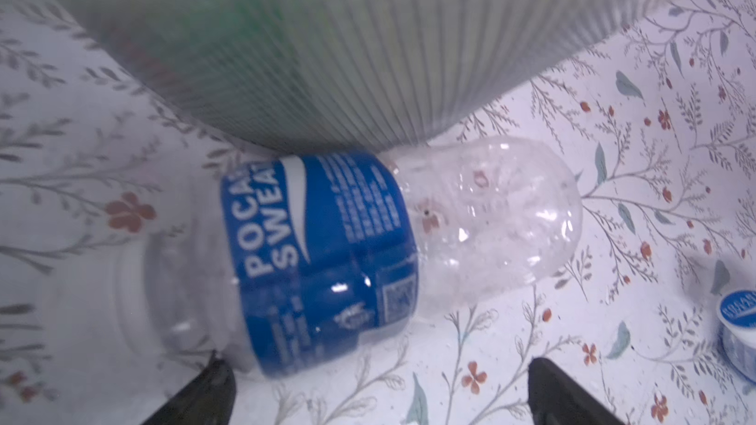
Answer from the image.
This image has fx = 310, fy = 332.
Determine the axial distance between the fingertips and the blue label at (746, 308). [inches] about 3.1 inches
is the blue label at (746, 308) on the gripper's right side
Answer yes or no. yes
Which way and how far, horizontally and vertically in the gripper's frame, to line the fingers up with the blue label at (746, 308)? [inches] 8.6 inches to the right, 2.1 inches down
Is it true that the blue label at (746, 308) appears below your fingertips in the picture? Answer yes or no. no
